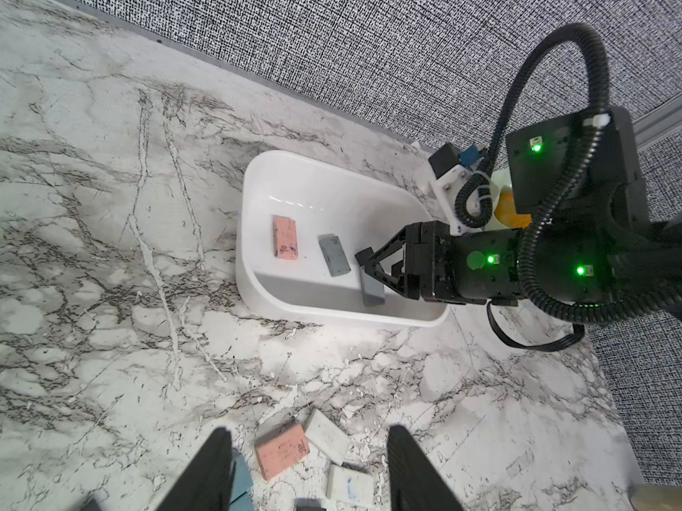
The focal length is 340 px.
(1) Between the point at (617, 491) and the point at (275, 452), how far is it, in cm?
Solution: approximately 52.2 cm
(2) Between the point at (666, 231) and the point at (230, 270), how far is it, in cm?
Solution: approximately 30.7 cm
(3) Between the point at (96, 437) and the point at (418, 25), how far is it, in cm?
Solution: approximately 55.0 cm
(4) Can you tell how far the point at (418, 25) is from the camera, in cm?
Solution: approximately 46.2 cm
(5) Is it more than 80 cm from the camera to the point at (575, 408)? Yes or no?
Solution: no
(6) I wonder if the point at (666, 231) is further away from the camera than the point at (230, 270). Yes or no?
Solution: no
(7) how far away is the point at (617, 491) from the camera in this shot
(Unit: cm)
Solution: approximately 51.7 cm
(8) The point at (275, 452) and the point at (96, 437): which of them is farther from the lens?
Solution: the point at (275, 452)
